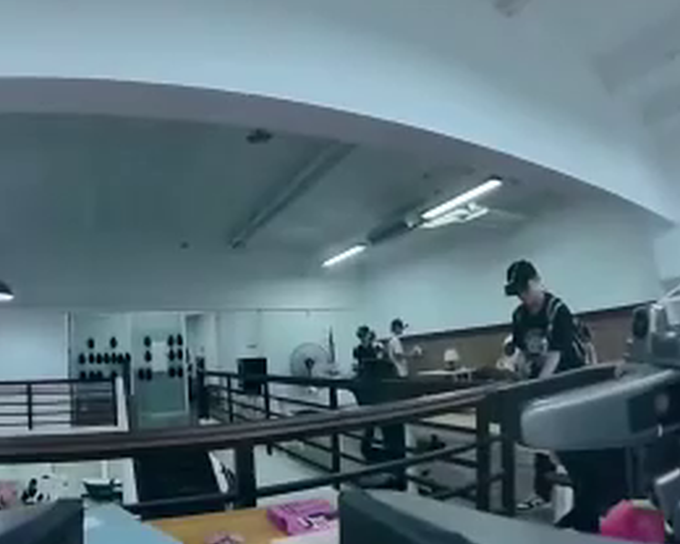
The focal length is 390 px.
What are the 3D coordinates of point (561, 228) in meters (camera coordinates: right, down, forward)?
(2.925, -0.582, 5.285)

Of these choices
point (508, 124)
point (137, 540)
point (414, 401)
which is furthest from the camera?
point (508, 124)

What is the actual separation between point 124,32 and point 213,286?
546.2 cm

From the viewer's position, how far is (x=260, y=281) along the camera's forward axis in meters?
6.39

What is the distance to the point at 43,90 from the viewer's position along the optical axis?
3.329 feet

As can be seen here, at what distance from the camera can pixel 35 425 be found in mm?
4784

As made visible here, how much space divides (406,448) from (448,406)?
1115 millimetres

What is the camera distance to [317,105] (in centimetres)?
151.8

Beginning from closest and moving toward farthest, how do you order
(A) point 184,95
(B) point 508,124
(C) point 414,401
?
(A) point 184,95 → (C) point 414,401 → (B) point 508,124

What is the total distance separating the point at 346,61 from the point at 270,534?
1.78 metres

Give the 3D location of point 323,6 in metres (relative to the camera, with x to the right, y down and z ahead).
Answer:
(-0.012, -1.246, 1.734)

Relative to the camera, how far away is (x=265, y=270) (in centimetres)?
647.2

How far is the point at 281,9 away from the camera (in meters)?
1.59

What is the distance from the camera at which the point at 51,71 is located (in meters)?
0.98

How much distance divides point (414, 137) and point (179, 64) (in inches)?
42.70

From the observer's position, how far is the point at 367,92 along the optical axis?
1.69 meters

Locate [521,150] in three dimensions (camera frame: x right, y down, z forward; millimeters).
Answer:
(1033, -672, 2249)

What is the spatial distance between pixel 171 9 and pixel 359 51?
2.785 feet

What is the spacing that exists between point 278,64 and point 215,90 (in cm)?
32.2

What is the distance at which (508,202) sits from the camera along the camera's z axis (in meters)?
5.45

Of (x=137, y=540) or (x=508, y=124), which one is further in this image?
(x=508, y=124)
